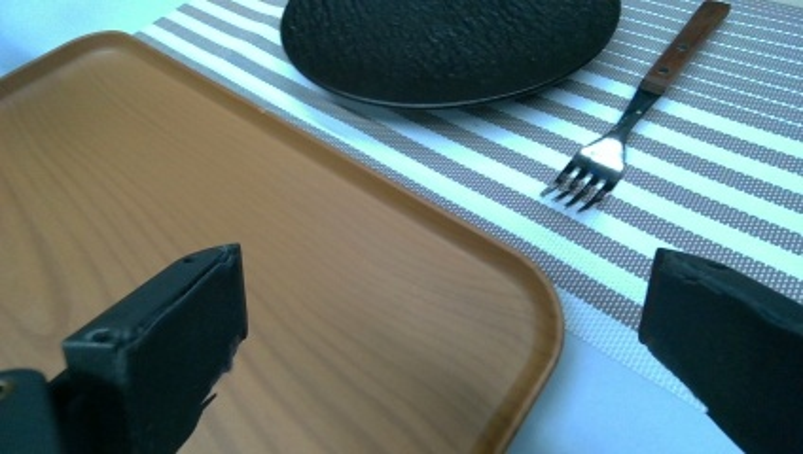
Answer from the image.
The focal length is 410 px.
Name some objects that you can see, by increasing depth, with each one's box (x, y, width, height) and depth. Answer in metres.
1. brown wooden tray: [0, 34, 562, 418], 0.164 m
2. striped placemat: [138, 0, 665, 405], 0.194 m
3. fork with wooden handle: [542, 2, 187, 210], 0.198 m
4. black plate: [280, 0, 341, 108], 0.254 m

